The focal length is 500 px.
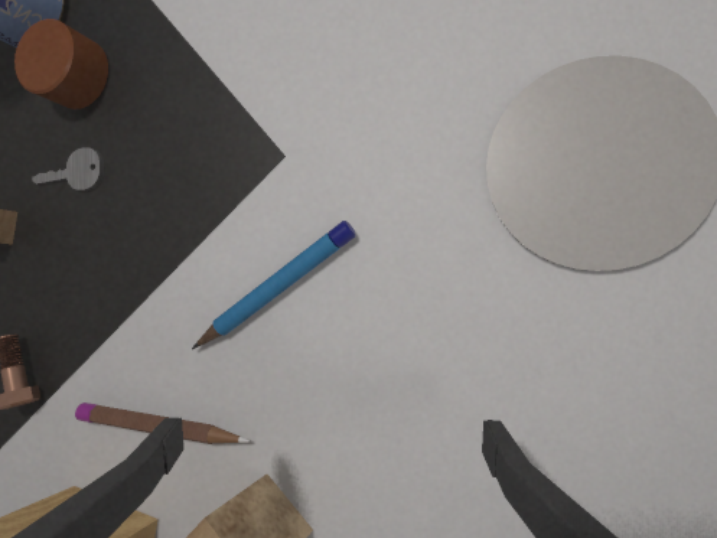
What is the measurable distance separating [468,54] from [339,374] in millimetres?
163

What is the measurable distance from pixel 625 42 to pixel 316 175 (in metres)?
0.149

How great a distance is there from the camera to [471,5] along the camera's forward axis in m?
0.233

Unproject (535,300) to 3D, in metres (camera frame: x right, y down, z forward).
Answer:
(0.077, 0.014, 0.217)

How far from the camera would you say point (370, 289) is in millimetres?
240

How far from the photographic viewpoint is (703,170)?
0.646ft

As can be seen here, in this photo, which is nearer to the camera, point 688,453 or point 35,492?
point 688,453

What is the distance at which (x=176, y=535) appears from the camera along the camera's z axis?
26.5 centimetres

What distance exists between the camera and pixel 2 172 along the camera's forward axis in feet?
1.041

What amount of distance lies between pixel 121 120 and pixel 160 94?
2.9 cm

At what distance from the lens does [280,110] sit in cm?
26.0

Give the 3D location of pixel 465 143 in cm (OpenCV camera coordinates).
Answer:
(4.9, -5.8, 23.0)

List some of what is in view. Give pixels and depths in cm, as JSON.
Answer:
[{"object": "pen", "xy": [279, 281], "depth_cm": 24.4}, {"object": "coaster", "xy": [605, 163], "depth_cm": 20.8}, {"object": "cylinder", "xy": [61, 64], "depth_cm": 27.2}, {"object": "key", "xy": [78, 170], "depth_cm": 29.4}, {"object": "bolt", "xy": [13, 375], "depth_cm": 28.8}, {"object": "pencil", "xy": [150, 421], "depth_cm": 26.3}]

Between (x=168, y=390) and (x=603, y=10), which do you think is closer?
(x=603, y=10)

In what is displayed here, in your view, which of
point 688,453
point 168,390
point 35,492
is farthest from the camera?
point 35,492

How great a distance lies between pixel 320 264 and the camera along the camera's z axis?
0.249m

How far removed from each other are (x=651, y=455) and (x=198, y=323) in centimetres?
22.0

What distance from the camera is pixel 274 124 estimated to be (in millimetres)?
261
